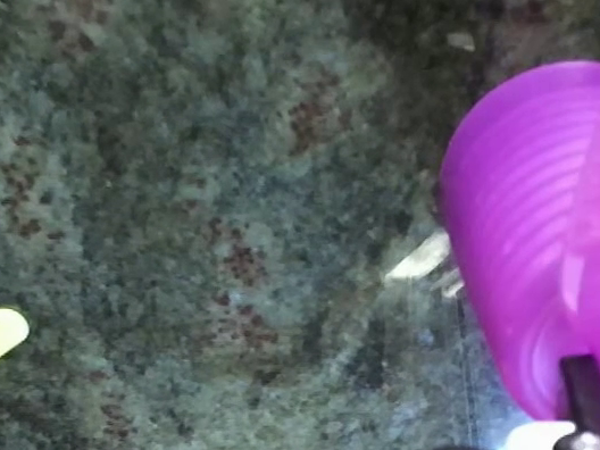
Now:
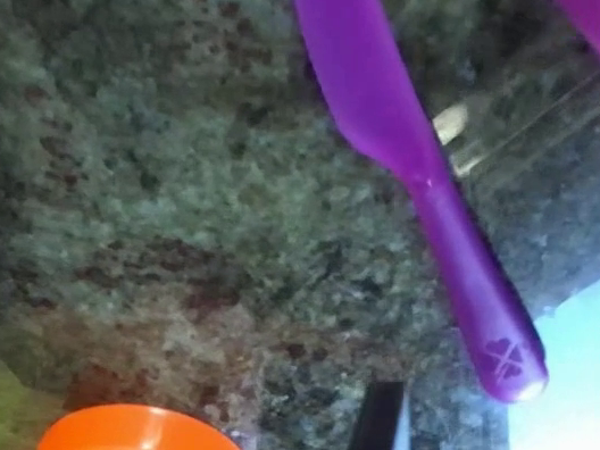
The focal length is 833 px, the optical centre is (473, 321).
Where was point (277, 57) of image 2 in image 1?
[282, 338]
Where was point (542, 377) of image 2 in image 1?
out of view
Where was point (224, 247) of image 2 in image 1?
out of view
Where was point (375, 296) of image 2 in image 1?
out of view
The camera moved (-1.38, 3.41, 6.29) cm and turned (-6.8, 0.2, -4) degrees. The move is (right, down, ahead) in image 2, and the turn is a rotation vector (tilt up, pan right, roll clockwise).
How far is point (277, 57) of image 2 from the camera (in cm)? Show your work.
Match in image 1: (282, 338)
Lens distortion: small
Corrected for the turn = (282, 338) rotated by (6.8, -0.2, 4) degrees = (281, 225)
Disparity in y = 225 - 57 = 168 px
Pixels from centre = 225 - 321 = -96 px
Depth = (focal length * move down - pixels from centre * move ahead) / disparity = (833 * 3.41 - (-96) * 6.29) / 168 = (2840.53 - (-603.84)) / 168 = 3444.37 / 168 = 20.5 cm
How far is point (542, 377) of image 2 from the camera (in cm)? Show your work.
Match in image 1: out of view, so can't triangulate
Estimated depth ≈ 27.3 cm
